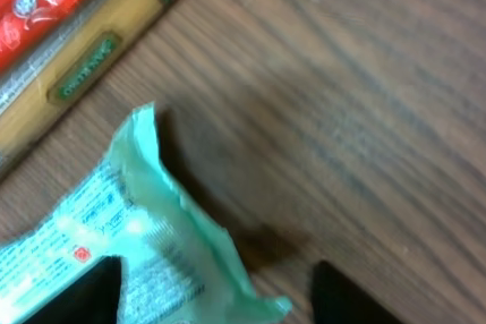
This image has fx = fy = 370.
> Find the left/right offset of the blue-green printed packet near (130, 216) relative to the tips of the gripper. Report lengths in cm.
2.6 cm to the left
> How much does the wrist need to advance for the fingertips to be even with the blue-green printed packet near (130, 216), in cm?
About 2.1 cm
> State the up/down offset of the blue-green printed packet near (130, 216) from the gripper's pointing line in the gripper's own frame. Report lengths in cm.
0.3 cm up
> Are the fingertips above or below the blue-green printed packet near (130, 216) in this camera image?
Below
